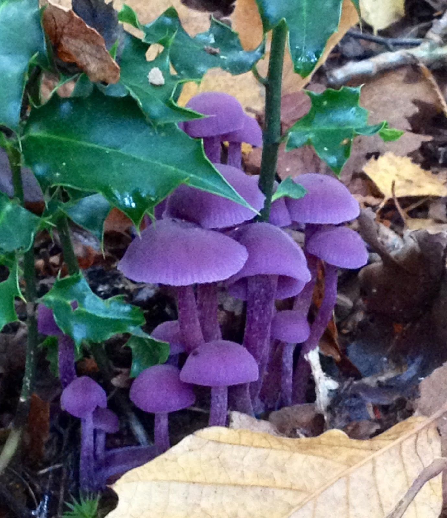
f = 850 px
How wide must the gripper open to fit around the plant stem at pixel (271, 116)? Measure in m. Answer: approximately 0.005m
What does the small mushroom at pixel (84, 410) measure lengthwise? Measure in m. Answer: approximately 0.041m
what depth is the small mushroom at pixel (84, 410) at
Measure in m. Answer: approximately 0.297m
